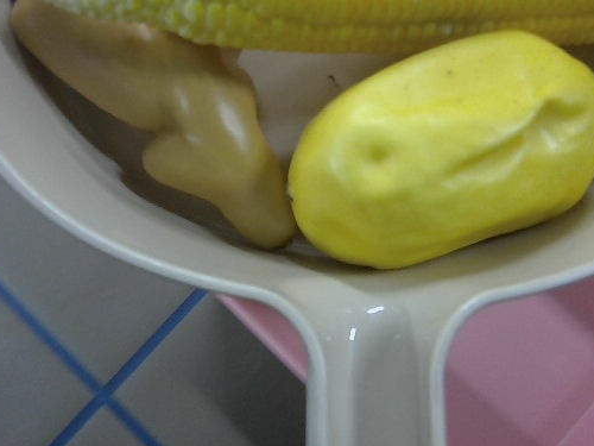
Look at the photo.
[request] what is distance of the spot at (466, 312) to the camera
Tell me briefly.
[reply] Roughly 0.117 metres.
[request] Tell me which of the spot at (168, 334) and the spot at (107, 0) sits nearer to the lens. Tell me briefly.
[reply] Closer: the spot at (107, 0)
[request] Does the spot at (200, 80) sit beyond the 0.07 metres mark from the camera?
[reply] yes
